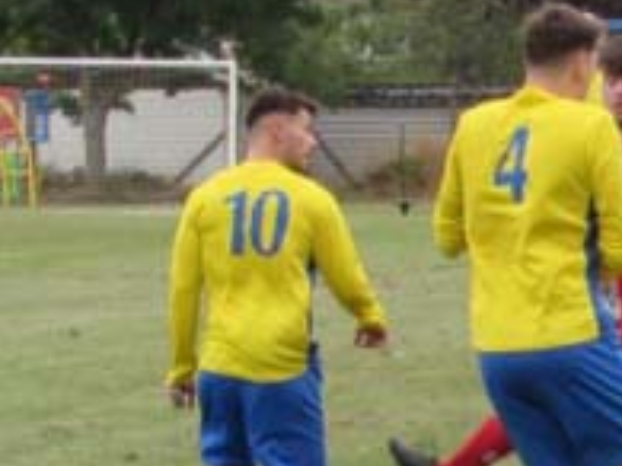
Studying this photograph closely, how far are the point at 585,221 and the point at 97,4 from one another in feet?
113

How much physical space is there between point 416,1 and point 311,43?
3.13 m

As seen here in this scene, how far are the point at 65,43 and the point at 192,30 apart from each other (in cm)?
148

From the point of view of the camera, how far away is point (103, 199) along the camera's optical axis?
38498 mm

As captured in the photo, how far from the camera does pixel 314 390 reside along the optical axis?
28.7 ft

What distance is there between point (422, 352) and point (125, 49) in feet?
83.9

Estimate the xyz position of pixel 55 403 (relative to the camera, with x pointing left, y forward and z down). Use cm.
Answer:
(103, 1473, 69)

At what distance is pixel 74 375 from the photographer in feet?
52.8

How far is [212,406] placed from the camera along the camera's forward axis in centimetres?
884

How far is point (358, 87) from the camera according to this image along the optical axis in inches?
1779

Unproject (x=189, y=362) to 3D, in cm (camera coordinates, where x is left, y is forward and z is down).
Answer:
(30, 891, 32)

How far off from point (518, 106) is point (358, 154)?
36.9 metres

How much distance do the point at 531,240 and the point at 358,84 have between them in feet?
124

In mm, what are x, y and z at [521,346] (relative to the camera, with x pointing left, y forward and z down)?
(-445, 7577, 242)

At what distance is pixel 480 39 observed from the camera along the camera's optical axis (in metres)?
45.6

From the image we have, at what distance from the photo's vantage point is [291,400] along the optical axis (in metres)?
8.67

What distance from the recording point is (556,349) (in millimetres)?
7539

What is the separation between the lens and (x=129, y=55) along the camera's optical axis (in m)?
42.5
